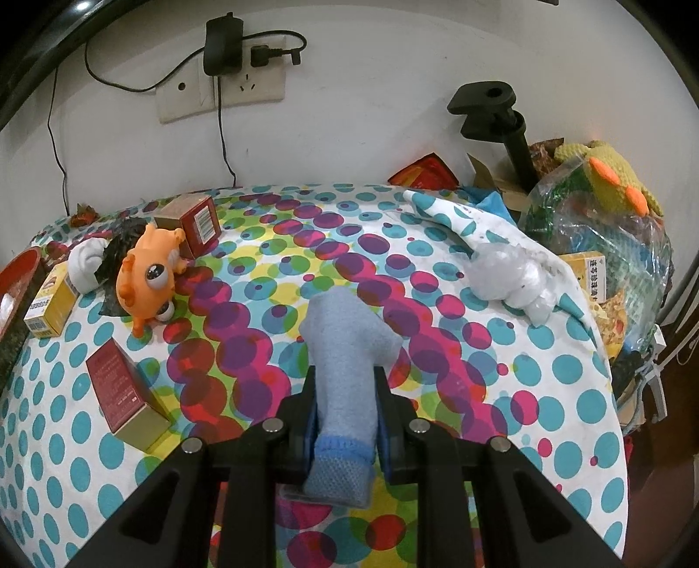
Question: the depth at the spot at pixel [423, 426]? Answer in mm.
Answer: Roughly 74 mm

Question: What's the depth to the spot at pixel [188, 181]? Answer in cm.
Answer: Roughly 30.3 cm

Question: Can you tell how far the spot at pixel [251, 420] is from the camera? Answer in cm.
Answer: Roughly 12.3 cm

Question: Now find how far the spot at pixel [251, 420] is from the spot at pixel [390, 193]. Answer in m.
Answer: Roughly 0.285 m

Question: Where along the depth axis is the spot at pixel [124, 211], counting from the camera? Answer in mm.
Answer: Roughly 299 mm

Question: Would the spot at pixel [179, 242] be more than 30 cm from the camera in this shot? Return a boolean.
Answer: False

